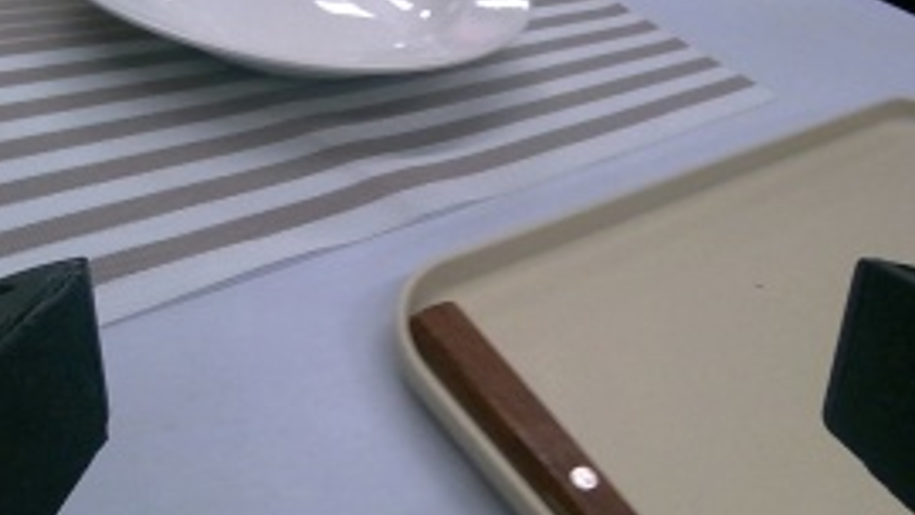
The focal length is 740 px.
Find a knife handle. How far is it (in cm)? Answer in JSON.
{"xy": [540, 452], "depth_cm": 17.5}
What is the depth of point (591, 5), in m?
0.448
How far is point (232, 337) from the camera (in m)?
0.202
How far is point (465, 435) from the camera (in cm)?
18.0
